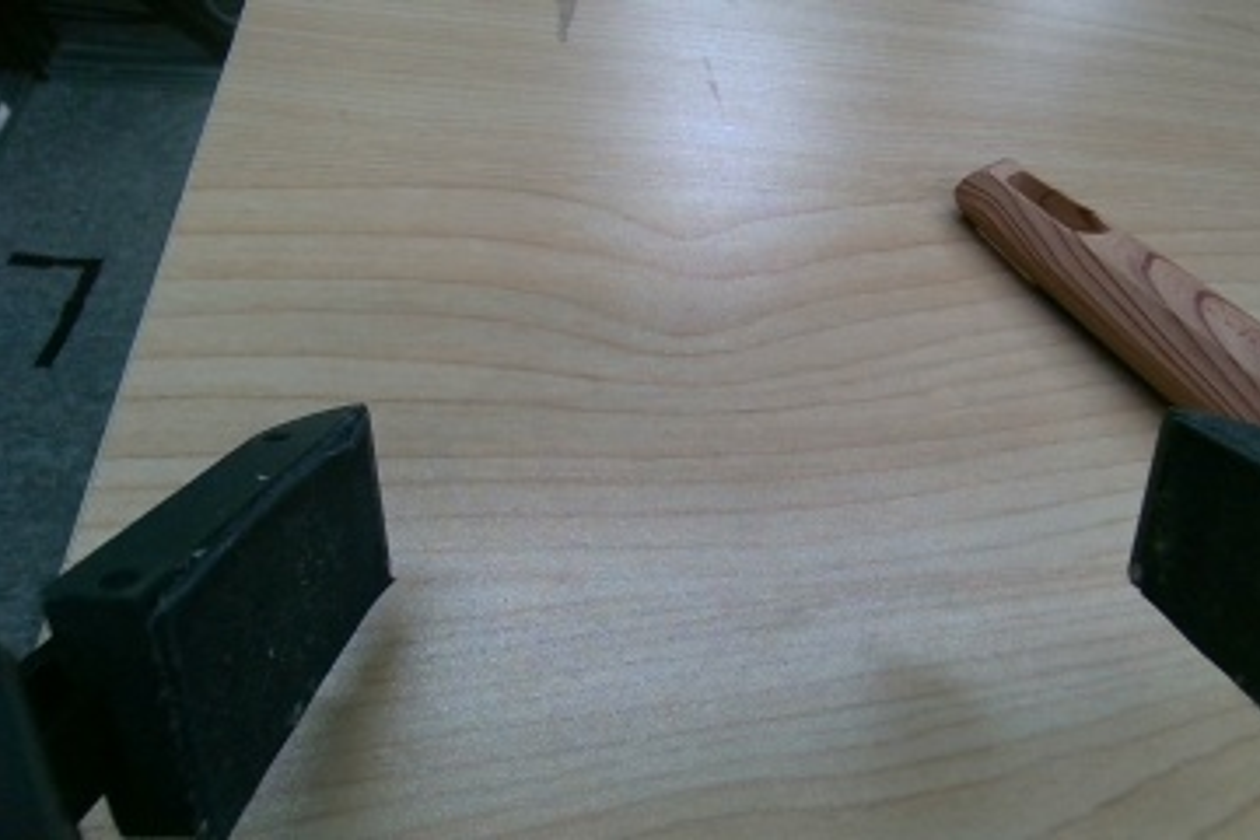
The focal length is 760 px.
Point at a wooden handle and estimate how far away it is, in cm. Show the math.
Pixel: (1212, 358)
Endpoints: (1156, 387), (1219, 295)
Size in pixels = √((1219 - 1156)² + (387 - 295)²) = 112 px
Real size ≈ 2.0 cm
Distance = focal length × real size / size in pixels = 760 × 2.0 / 112 = 13.6 cm
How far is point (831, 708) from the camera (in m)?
0.106
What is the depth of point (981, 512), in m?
0.127
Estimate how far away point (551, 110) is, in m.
0.166
